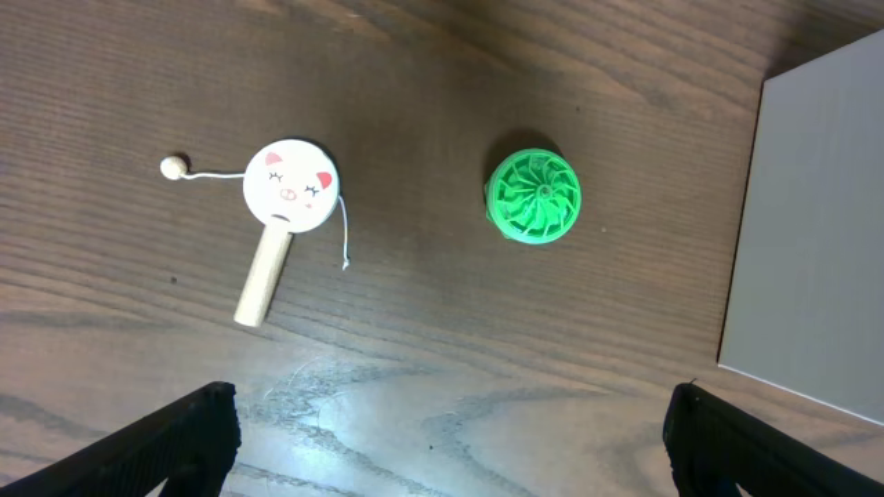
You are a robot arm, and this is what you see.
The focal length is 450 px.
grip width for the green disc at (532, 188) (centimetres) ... 5
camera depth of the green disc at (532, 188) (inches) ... 9
